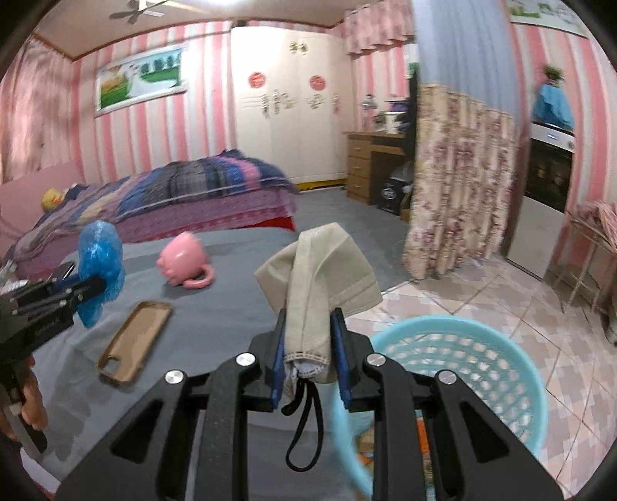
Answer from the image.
Between the teal basket @ (455, 347) and the spot at pixel (336, 456), the object deeper in the scene is the teal basket @ (455, 347).
The direct distance between the tipped pink mug @ (185, 262) and the beige face mask @ (316, 269) works out to 11.9in.
Seen from the camera, of the table @ (231, 269) and the phone case @ (135, 342) the further one is the table.
Between the spot at pixel (305, 279) and the spot at pixel (153, 240), the nearer to the camera turns out to be the spot at pixel (305, 279).
The depth of the beige face mask @ (316, 269) is 4.8in.
The phone case @ (135, 342) lies at a distance from the table @ (231, 269) of about 8.1in.
The camera sees the tipped pink mug @ (185, 262) at a depth of 13.6in.
